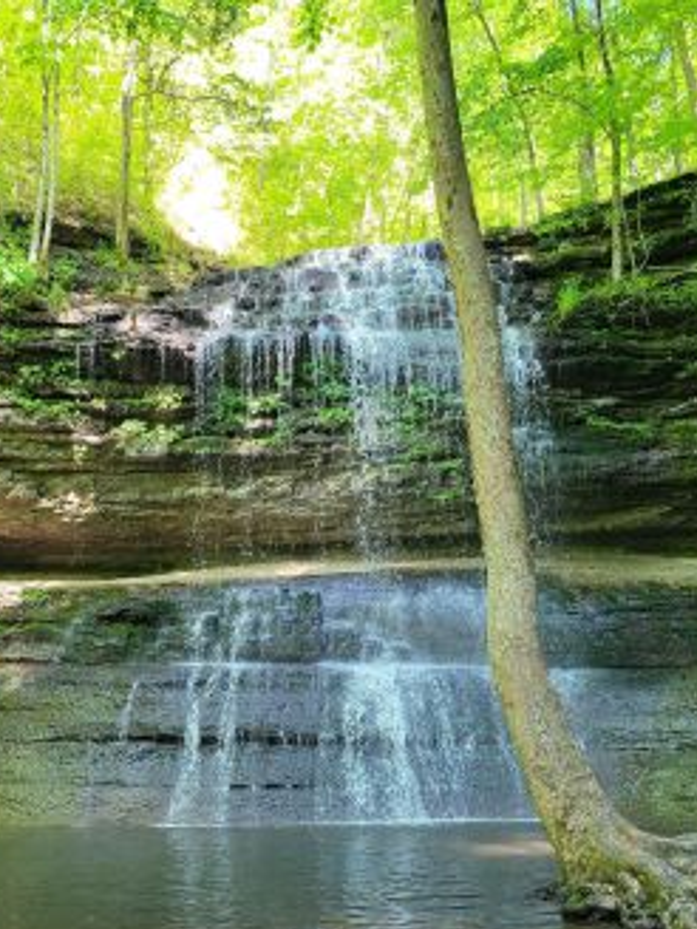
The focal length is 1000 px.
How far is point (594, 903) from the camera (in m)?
5.934
